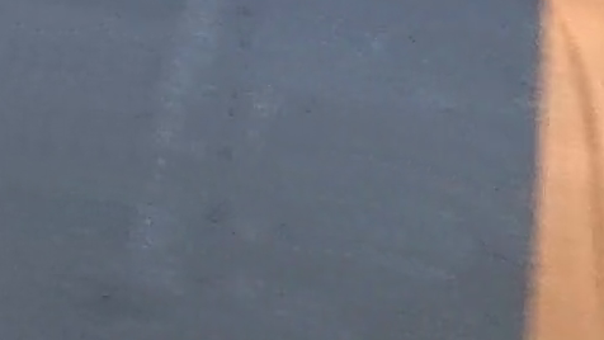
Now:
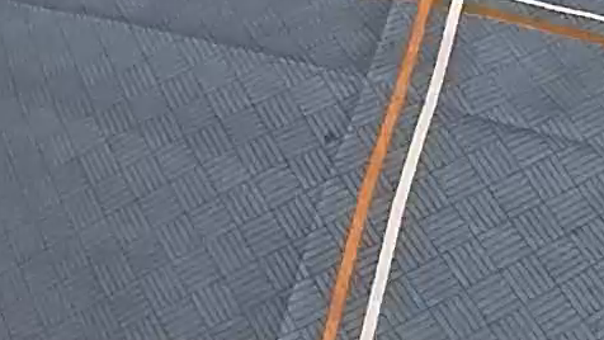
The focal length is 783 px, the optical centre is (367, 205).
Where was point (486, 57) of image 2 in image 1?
out of view
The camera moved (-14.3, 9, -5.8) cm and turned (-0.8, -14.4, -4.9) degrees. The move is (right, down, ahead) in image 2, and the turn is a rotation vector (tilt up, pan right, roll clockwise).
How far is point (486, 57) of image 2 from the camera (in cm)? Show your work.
In image 1: out of view, so can't triangulate
Depth by eye ~ 22.5 cm
